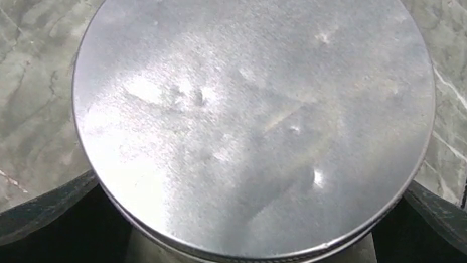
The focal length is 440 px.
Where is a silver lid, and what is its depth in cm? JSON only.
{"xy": [254, 82], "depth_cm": 9.6}
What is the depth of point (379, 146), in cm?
9.2
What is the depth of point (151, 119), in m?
0.091
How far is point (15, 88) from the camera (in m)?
0.163
